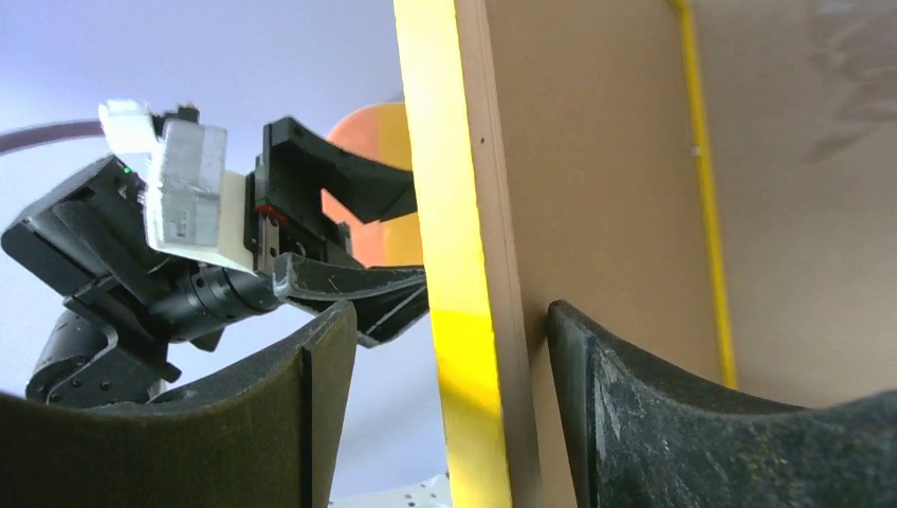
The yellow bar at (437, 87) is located 6.8 cm from the end effector's fingertips.
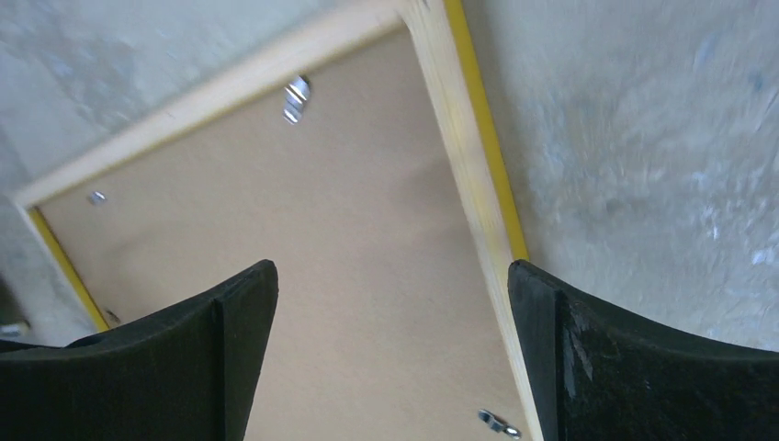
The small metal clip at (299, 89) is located 10.7 cm from the end effector's fingertips.
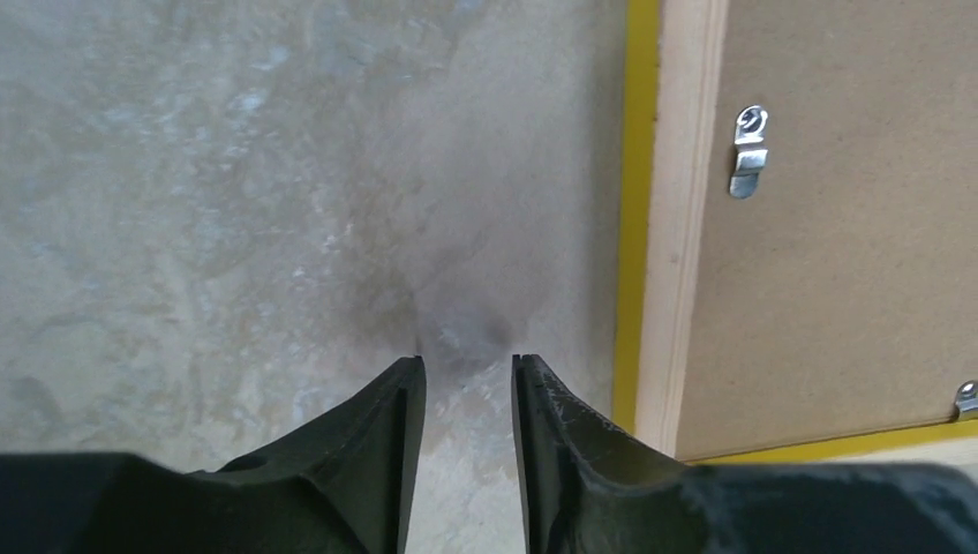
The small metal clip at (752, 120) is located 10.3 cm from the end effector's fingertips.
